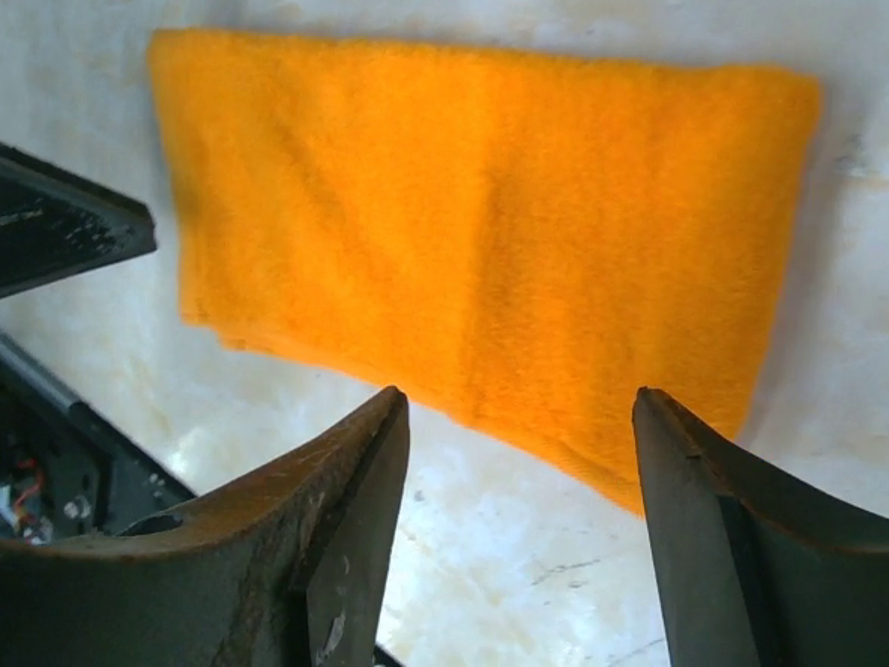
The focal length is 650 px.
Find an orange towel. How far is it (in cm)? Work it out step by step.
Pixel: (487, 220)
Edges: (462, 422), (487, 48)
Size in pixels = √((487 − 462)² + (422 − 48)²) = 375 px
Real size ≈ 12.4 cm
Depth = focal length × real size ÷ size in pixels = 650 × 12.4 ÷ 375 = 21.5 cm
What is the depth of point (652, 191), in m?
0.186
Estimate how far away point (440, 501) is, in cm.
26.7
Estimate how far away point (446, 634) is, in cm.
27.9
